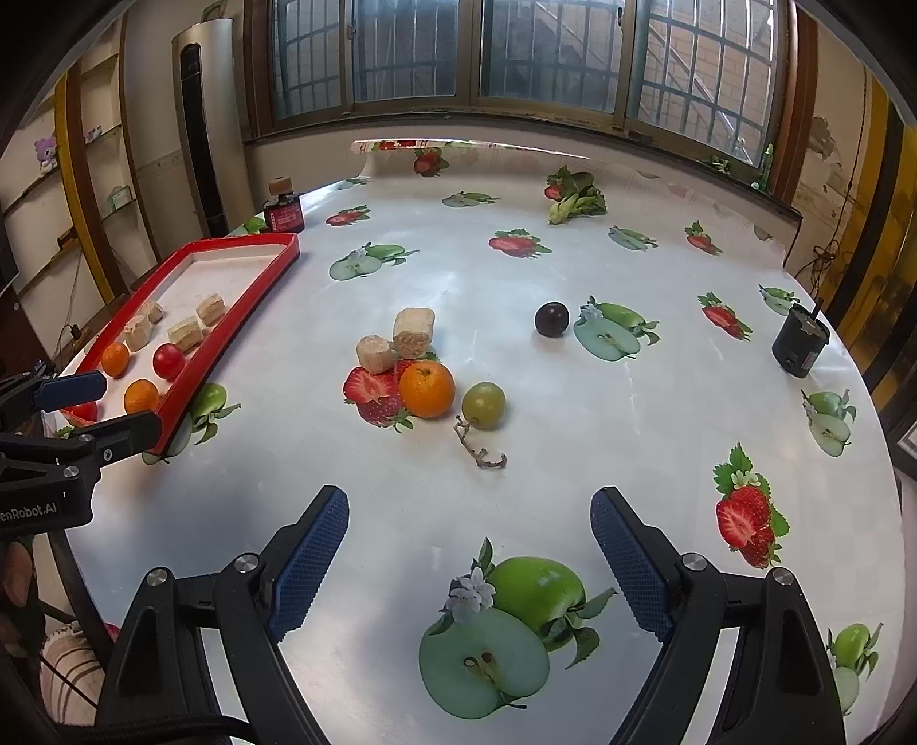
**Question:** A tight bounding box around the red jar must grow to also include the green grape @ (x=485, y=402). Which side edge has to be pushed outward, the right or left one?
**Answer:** Right

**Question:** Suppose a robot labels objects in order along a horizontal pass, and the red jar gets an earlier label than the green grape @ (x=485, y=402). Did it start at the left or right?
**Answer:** Left

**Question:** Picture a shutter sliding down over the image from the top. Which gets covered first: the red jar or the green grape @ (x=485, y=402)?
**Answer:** The red jar

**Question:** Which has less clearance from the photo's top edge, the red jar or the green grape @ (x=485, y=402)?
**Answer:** The red jar

